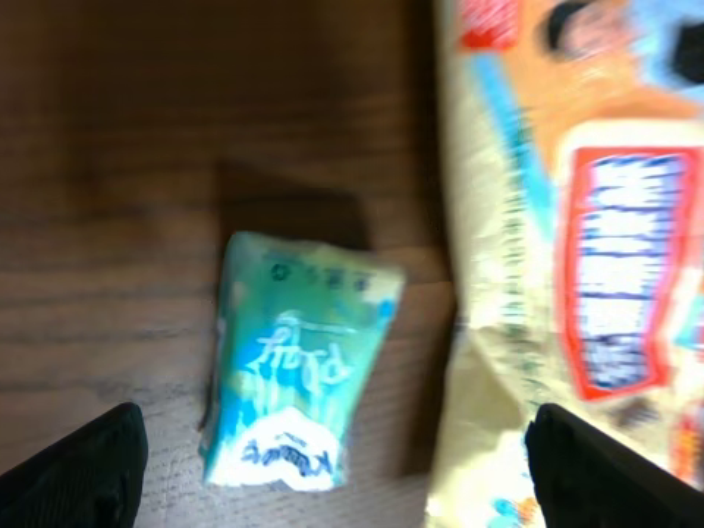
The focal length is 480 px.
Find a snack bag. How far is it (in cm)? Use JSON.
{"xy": [599, 88], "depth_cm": 13.4}
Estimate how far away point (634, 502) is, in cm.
6.1
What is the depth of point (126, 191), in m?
0.142
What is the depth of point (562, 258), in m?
0.148
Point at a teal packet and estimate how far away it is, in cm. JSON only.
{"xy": [308, 292], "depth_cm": 12.9}
